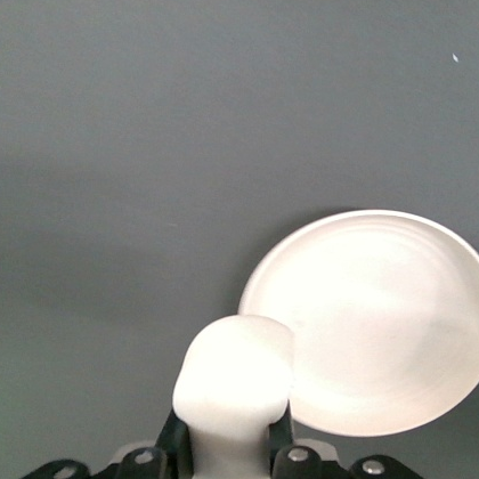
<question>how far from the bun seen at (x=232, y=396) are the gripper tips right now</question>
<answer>3.7cm</answer>
